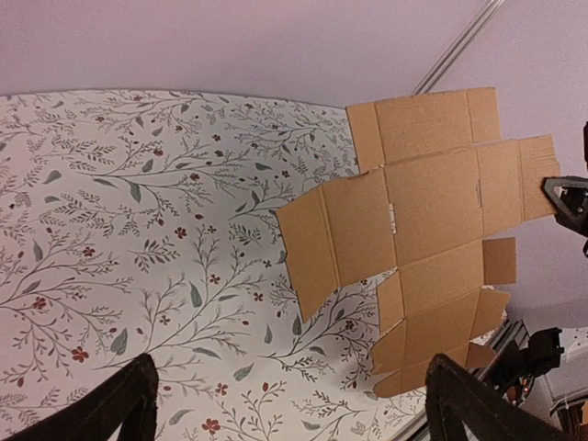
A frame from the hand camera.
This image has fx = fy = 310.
Operator: If the robot picked up the floral cloth at pixel [141, 197], would it need to carry it left or right to reach the cardboard at pixel [452, 192]?
Robot: right
Operator: Does 0.5 m of forward motion overshoot the cardboard at pixel [452, 192], in terms of where the gripper's fingertips end up? Write 1 for yes and 0 for no.
Robot: 1
Operator: would the gripper's fingertips end up short of the floral cloth at pixel [141, 197] after going 0.13 m forward? Write 1 for yes and 0 for no.
Robot: 1
